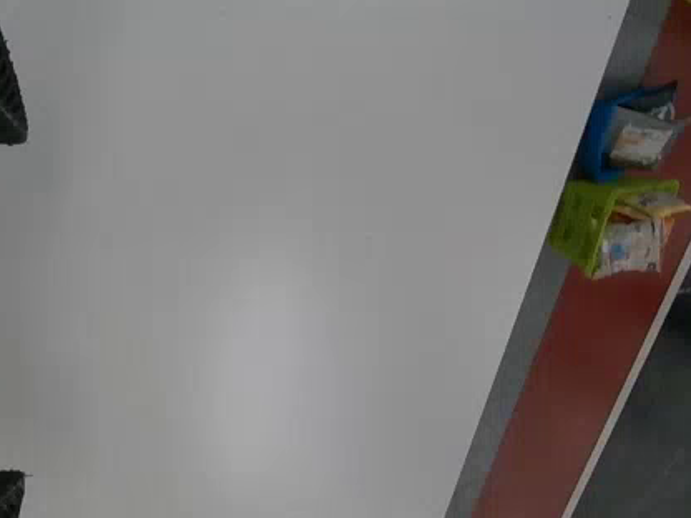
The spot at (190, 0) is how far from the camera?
26.5 cm.

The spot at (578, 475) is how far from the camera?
315.6 cm.

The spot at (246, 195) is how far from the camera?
31.8 cm.

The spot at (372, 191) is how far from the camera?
36.9 cm.

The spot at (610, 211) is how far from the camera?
185.8 cm.

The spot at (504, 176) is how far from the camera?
43.6 cm.

